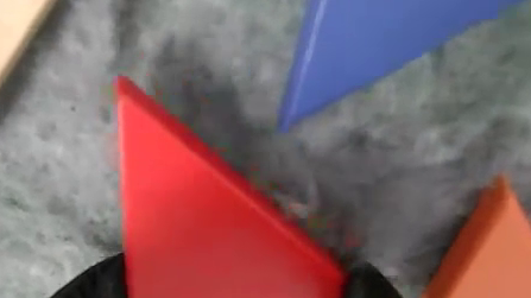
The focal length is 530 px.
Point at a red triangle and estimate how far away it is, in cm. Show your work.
Pixel: (226, 279)
Endpoints: (126, 261), (318, 248)
Span in pixels = sqrt((318 - 126)**2 + (261 - 248)**2) = 192 px
Real span ~ 3.8 cm
Distance from the camera = focal length * real span / span in pixels = 530 * 3.8 / 192 = 10.5 cm
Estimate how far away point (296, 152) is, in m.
0.100
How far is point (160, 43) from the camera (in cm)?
9.0
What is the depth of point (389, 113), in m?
0.092
